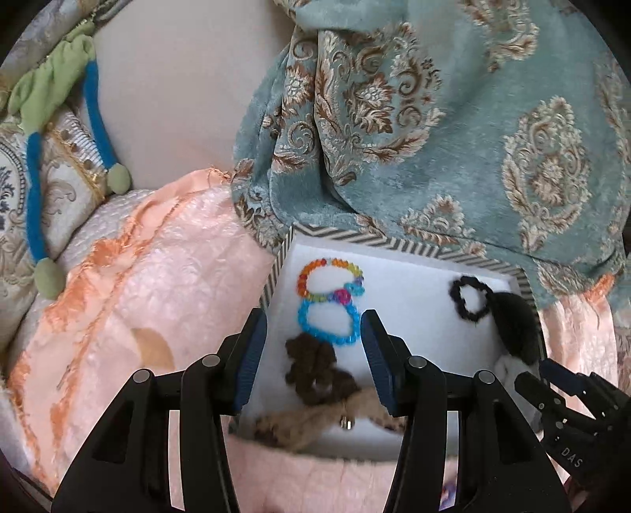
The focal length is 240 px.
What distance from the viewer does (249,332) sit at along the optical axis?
0.095 metres

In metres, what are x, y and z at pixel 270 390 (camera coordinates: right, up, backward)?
(-0.037, -0.115, -0.188)

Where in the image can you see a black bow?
(517, 328)

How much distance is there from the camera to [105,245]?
0.268 meters

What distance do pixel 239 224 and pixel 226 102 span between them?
0.207 meters

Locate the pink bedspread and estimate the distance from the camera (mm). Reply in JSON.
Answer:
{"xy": [158, 296], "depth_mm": 243}

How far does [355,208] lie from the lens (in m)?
0.315

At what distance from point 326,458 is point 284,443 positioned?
4.3 cm

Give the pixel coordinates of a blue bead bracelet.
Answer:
(304, 320)

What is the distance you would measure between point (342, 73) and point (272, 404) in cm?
33.4

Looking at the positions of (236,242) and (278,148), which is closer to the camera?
(278,148)

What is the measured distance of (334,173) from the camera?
0.931 ft

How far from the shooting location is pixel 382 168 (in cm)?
29.4

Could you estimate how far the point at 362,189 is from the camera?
31.1 cm

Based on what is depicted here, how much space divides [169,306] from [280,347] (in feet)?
0.451

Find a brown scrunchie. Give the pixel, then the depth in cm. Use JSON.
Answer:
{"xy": [316, 367], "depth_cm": 18.7}

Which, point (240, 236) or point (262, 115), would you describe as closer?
point (262, 115)

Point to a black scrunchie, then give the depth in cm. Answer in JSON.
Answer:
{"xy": [454, 294], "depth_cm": 25.6}

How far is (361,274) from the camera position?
10.57 inches

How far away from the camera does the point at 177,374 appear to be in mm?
71

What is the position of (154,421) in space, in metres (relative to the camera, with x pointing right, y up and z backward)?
(-0.048, -0.050, -0.050)

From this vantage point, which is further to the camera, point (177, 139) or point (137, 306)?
point (177, 139)

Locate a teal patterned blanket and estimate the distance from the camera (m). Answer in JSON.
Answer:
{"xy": [473, 118], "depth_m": 0.221}
